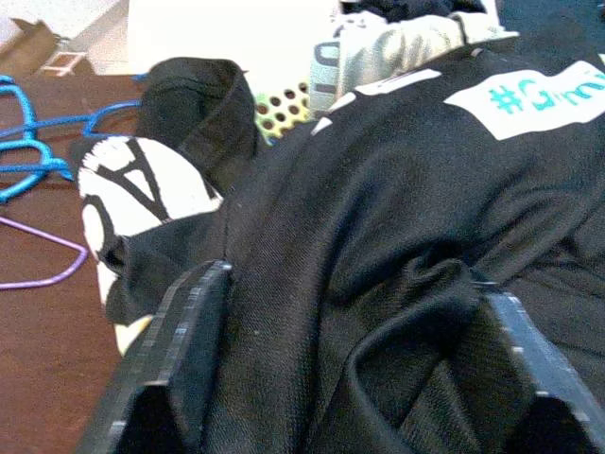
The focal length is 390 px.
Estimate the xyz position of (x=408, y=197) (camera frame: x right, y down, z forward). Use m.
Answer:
(0.027, -0.007, 0.098)

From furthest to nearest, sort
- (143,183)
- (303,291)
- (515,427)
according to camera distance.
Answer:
(143,183), (303,291), (515,427)

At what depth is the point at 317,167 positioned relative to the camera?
11.2 centimetres

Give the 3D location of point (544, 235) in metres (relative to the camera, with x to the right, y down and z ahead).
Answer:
(0.064, 0.003, 0.102)

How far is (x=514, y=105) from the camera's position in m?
0.118

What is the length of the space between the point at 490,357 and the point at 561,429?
0.053ft

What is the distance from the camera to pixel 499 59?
13.7cm

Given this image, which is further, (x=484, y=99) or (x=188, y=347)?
(x=484, y=99)

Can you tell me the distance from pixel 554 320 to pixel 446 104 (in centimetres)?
6.8

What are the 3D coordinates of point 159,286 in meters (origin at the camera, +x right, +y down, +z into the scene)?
(-0.047, 0.020, 0.125)

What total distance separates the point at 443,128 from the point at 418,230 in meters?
0.035

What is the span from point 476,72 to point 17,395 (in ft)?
0.810

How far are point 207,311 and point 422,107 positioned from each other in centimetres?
8.6

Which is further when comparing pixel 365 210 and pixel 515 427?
pixel 365 210

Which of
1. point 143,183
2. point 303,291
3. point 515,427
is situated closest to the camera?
point 515,427

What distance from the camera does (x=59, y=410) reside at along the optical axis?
0.597 feet

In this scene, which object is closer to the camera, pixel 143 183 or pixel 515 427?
pixel 515 427

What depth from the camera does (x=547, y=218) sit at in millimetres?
103

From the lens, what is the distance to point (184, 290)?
88 millimetres

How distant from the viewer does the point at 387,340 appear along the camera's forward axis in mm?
85

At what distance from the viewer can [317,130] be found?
12.7 centimetres

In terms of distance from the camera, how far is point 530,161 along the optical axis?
0.106 metres

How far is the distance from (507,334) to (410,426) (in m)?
0.030
